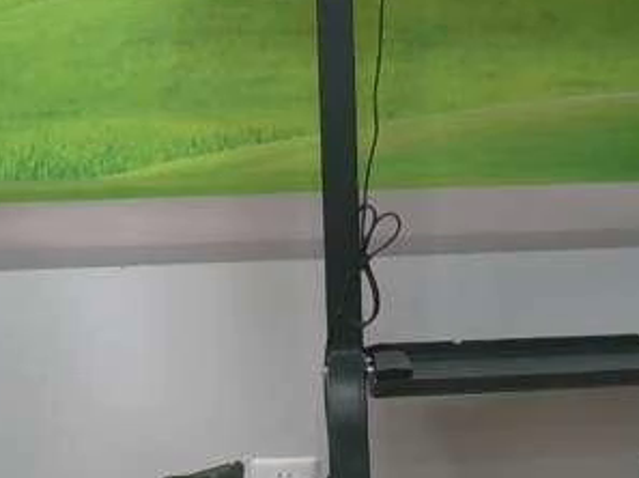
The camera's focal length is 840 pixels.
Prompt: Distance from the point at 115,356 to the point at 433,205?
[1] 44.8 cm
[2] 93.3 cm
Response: [1]

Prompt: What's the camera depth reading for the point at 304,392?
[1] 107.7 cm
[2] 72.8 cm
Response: [1]

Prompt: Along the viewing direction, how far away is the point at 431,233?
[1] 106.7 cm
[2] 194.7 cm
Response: [1]

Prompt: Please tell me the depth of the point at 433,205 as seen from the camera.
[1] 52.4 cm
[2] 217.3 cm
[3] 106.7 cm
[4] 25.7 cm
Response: [3]

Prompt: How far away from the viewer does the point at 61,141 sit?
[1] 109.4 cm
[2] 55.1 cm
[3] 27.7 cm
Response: [1]

